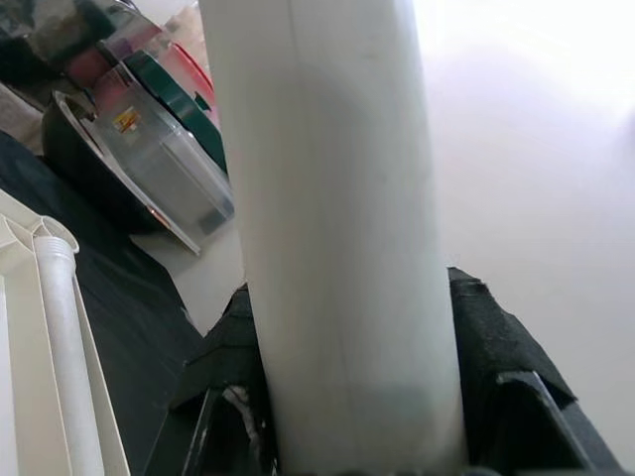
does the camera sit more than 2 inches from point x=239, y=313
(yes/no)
Yes.
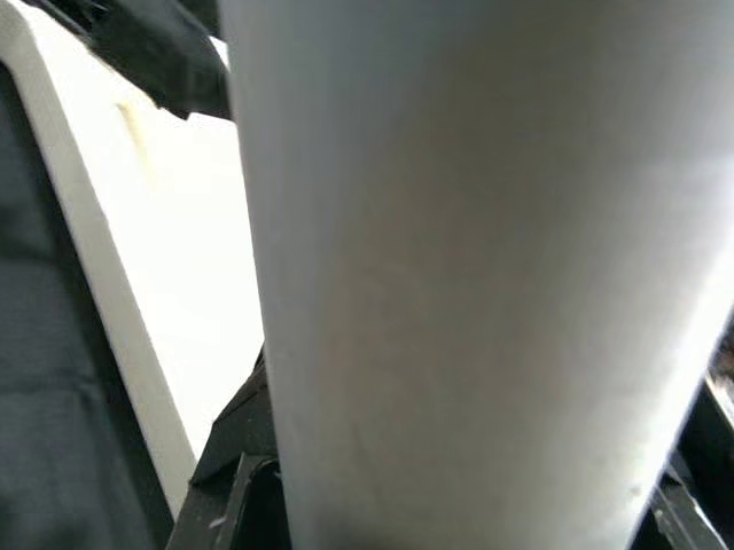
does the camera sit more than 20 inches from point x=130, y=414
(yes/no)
No.
